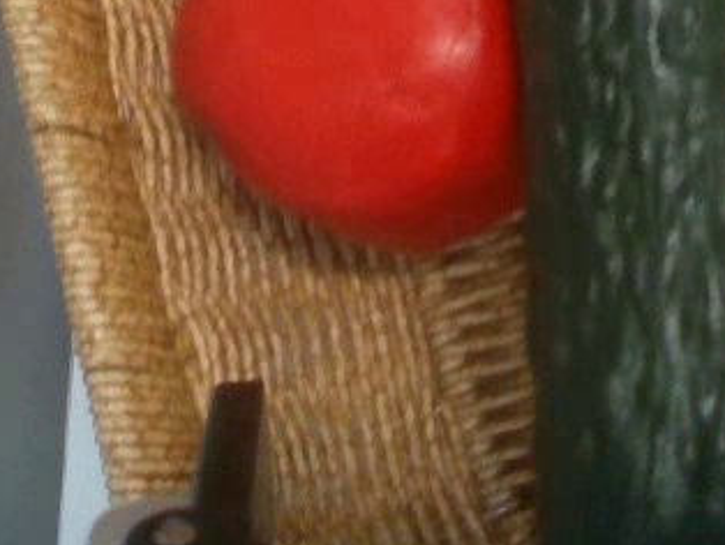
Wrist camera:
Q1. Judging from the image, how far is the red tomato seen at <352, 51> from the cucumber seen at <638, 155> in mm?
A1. 55 millimetres

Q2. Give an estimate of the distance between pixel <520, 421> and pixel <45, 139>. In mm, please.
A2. 110 millimetres

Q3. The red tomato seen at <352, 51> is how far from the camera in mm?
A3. 237 millimetres

